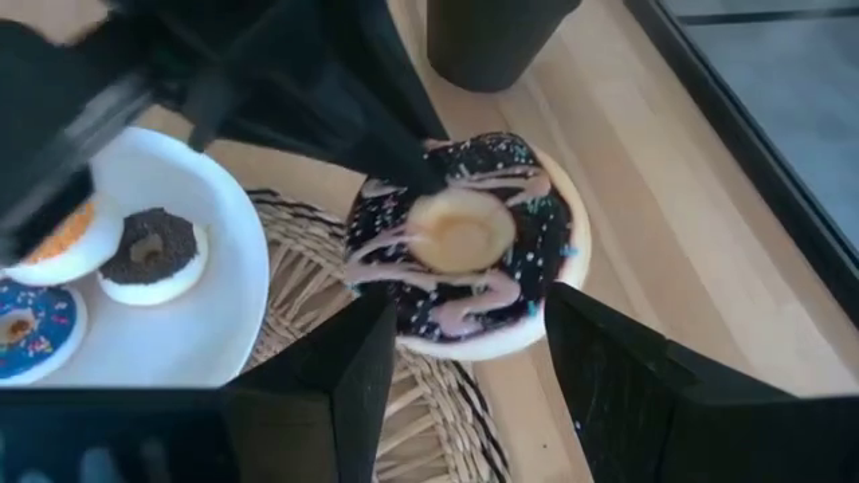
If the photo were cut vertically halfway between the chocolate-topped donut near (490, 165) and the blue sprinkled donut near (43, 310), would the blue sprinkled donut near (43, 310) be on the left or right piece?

left

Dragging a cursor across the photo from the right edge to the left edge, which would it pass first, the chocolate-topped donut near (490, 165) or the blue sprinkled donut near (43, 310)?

the chocolate-topped donut

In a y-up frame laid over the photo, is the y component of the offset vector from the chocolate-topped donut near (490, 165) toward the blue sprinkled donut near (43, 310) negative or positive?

negative

